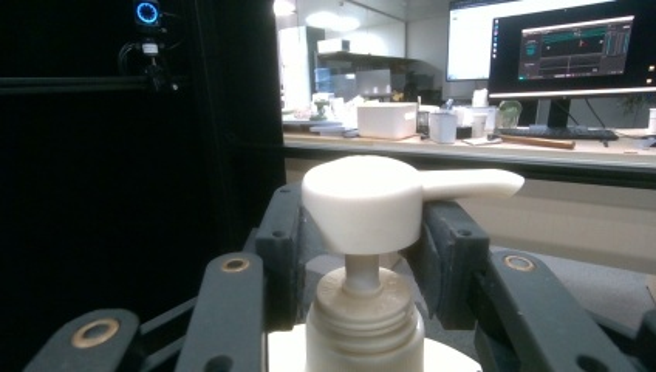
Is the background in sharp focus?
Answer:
No, the background is somewhat blurry, with bright glare from the lights.
How far away from the viewer does the pump bottle near (362, 310) sit? Answer in centimeters.
Answer:
8
Camera distance of point (379, 44)? Answer in centimeters.
Answer:
476
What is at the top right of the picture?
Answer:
It is a computer monitor that is switched on.
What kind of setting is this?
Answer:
An indoor lab or office workspace
What depth does the camera see point (344, 135) at? Answer in centimeters.
Answer:
160
